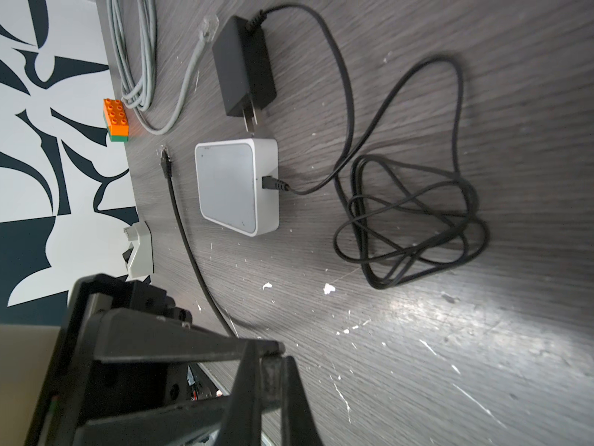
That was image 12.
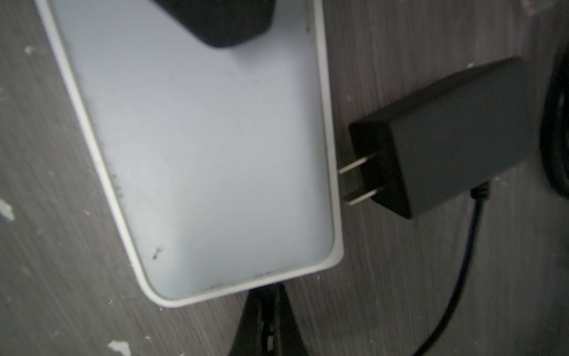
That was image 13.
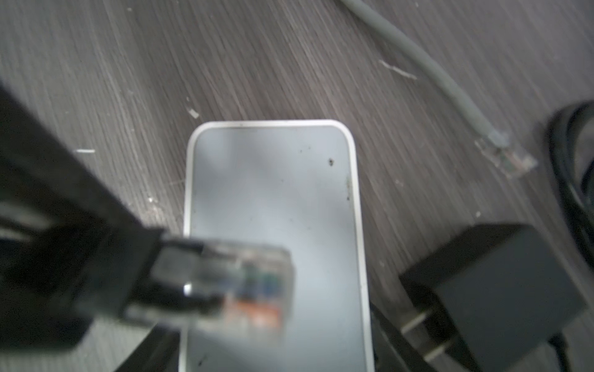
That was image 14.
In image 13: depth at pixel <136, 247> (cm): 6.6
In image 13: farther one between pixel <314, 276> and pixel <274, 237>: pixel <314, 276>
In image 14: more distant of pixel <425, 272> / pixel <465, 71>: pixel <465, 71>
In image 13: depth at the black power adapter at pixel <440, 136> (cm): 6.4
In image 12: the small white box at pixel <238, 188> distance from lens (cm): 19.8
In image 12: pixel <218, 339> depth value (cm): 11.1
